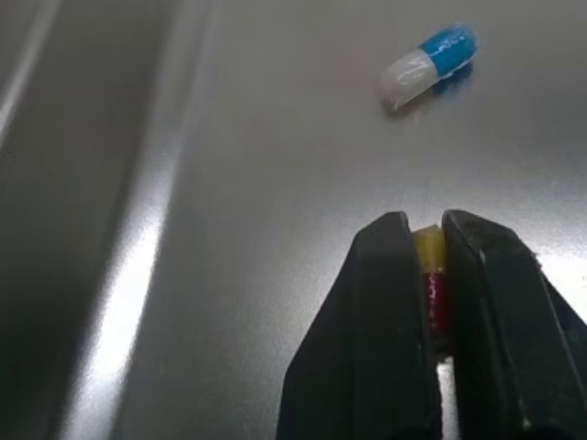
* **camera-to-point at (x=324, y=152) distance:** 11.7 cm.
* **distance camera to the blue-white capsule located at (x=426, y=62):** 11.2 cm.
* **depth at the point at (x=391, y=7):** 13.0 cm.
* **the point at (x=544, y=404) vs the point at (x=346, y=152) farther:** The point at (x=346, y=152).
